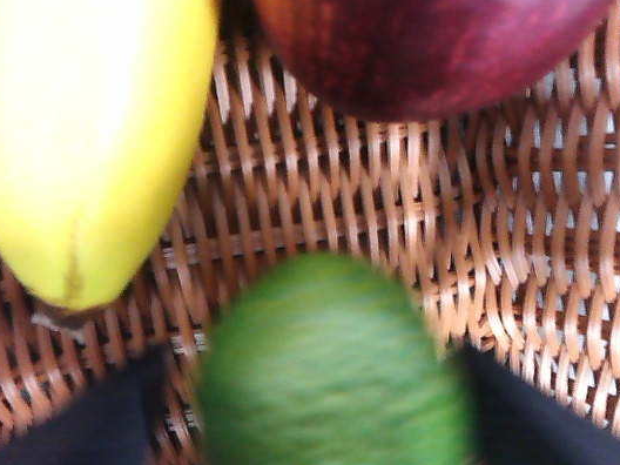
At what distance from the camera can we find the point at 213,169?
5.00 inches

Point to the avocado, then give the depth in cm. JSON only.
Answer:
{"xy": [329, 388], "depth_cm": 8.9}

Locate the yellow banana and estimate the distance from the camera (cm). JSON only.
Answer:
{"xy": [75, 118], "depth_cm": 8.4}

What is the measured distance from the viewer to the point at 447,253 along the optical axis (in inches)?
5.61

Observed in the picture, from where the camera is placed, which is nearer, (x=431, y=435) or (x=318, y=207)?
(x=431, y=435)

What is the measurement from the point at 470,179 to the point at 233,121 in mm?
62

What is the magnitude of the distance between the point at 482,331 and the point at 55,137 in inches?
4.63

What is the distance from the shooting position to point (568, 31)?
0.077m

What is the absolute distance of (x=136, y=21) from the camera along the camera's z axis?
0.083 m

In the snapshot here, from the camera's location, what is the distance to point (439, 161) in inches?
5.33

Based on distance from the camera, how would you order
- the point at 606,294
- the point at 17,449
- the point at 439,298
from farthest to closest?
the point at 439,298, the point at 606,294, the point at 17,449

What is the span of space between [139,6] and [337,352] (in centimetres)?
6.4

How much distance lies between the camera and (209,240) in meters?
0.131

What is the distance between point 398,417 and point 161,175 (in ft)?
0.198

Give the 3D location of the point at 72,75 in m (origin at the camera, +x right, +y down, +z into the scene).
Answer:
(-0.037, -0.024, 0.082)

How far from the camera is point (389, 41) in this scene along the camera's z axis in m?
0.078

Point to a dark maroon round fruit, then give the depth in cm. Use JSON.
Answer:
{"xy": [433, 25], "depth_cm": 7.4}

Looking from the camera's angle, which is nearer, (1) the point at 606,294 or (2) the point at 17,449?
(2) the point at 17,449

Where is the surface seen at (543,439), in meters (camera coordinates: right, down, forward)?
(0.034, 0.030, 0.079)

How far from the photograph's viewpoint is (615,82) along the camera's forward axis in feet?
0.345
